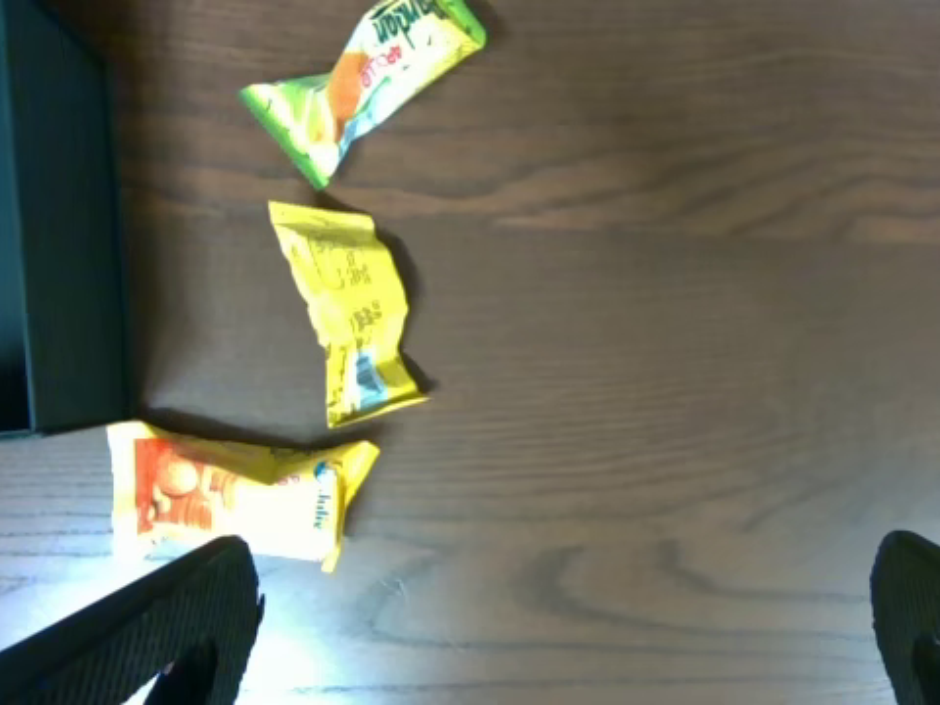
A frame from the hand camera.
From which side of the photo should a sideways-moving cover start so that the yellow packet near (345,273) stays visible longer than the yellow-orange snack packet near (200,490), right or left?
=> Left
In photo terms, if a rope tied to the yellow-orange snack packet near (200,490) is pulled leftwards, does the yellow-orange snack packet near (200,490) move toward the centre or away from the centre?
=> Away from the centre
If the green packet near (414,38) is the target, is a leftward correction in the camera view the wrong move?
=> No
